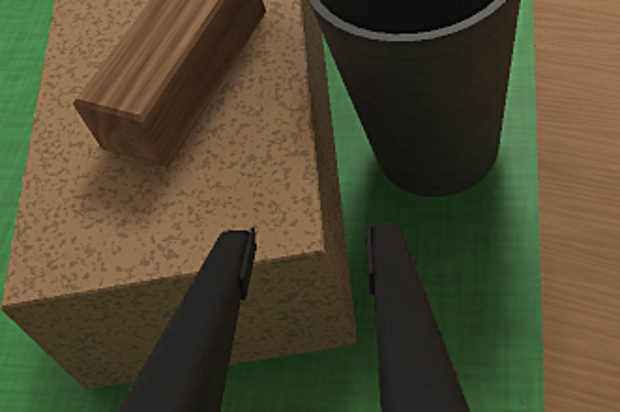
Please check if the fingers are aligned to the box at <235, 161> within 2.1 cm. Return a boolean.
false
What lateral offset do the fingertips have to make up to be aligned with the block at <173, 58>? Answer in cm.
My estimate is 5.1 cm left.
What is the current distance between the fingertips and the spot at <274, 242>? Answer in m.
0.102 m from the fingertips.
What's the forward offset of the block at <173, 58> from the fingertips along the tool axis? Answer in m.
About 0.124 m.
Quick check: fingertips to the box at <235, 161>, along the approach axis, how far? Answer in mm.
Close to 118 mm.
